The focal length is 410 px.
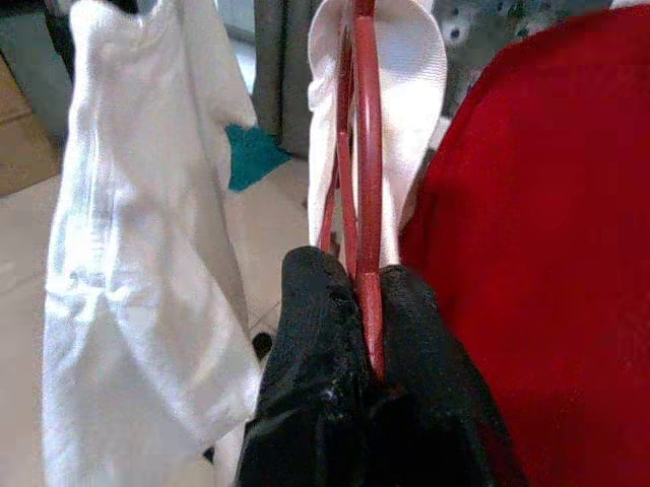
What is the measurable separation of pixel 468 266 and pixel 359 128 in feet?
0.71

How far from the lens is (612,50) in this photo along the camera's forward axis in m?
0.18

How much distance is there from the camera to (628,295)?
18.2 cm

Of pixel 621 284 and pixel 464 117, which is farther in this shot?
pixel 464 117

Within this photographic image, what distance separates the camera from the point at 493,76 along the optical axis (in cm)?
24.7

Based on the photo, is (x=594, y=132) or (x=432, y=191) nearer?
(x=594, y=132)

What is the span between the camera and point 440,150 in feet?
0.94

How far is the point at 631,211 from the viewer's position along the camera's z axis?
17.5 centimetres

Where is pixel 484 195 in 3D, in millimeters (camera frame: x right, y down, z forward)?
(99, -27, 256)

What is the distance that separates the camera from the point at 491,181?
0.822ft

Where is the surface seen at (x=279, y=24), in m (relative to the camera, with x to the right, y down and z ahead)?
(-0.121, -0.567, 1.083)

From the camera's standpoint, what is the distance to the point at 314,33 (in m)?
0.15

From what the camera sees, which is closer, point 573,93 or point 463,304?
point 573,93

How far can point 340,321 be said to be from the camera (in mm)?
64

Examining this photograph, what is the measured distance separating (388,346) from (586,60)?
19.3 centimetres

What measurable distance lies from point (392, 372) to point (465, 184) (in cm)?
22.8

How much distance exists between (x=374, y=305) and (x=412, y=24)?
0.10 metres
